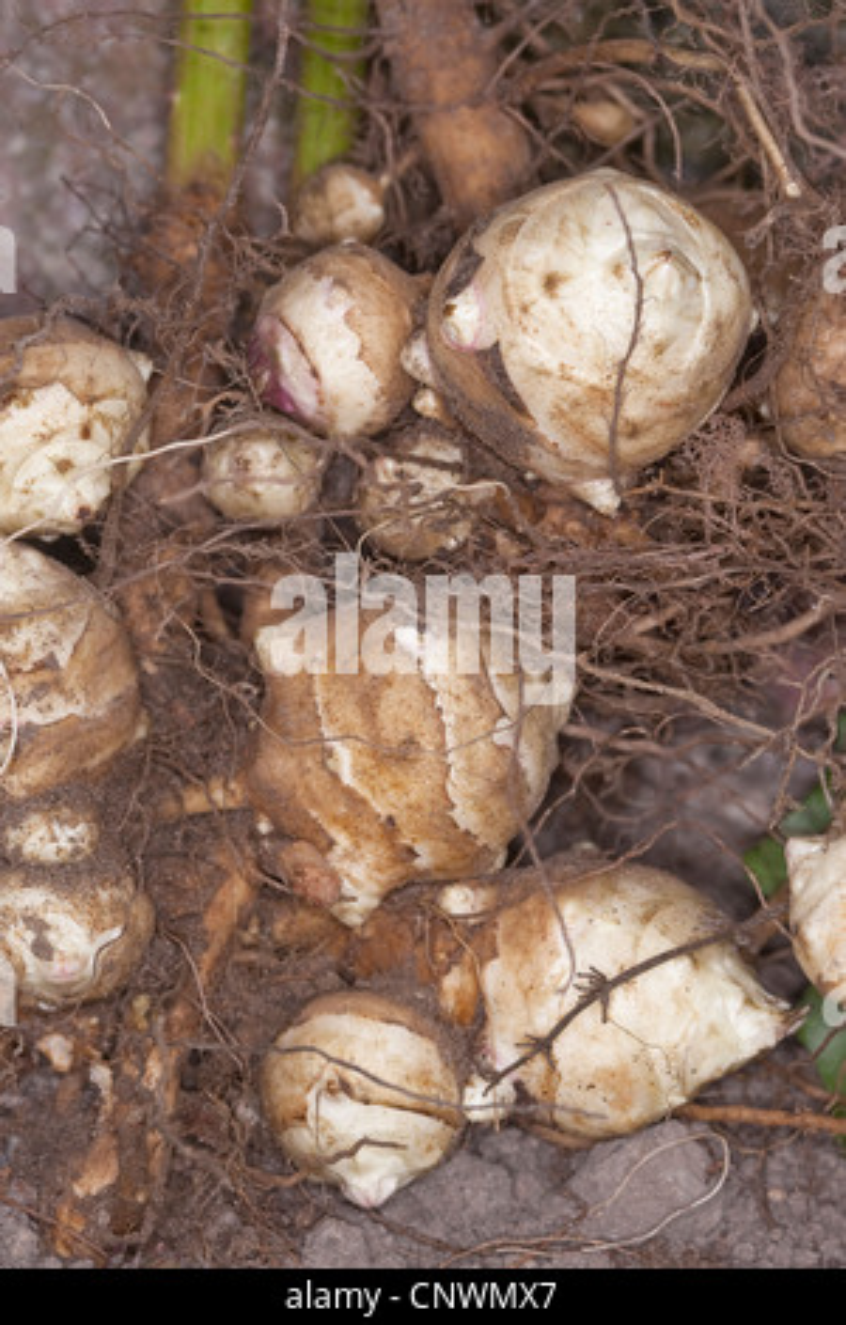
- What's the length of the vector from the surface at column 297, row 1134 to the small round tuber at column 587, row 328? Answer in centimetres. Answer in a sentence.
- In the real scene, the surface at column 297, row 1134 and the small round tuber at column 587, row 328 are separated by 15.1 cm, point to point.
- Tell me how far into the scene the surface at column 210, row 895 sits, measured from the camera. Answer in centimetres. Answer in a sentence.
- Relative to the camera, the surface at column 210, row 895 sits at a depth of 45.6 cm.
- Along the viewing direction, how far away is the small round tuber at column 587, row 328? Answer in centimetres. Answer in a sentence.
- Measured from the camera, the small round tuber at column 587, row 328 is 41.3 cm away.
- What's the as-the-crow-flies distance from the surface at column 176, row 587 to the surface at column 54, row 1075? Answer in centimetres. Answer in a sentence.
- As the crow flies, the surface at column 176, row 587 to the surface at column 54, row 1075 is 9.3 cm.
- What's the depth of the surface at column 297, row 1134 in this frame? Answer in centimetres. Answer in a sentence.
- From where the picture was taken, the surface at column 297, row 1134 is about 44.0 cm away.
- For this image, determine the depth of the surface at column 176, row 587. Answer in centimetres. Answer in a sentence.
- Along the camera's viewing axis, the surface at column 176, row 587 is 46.4 cm out.
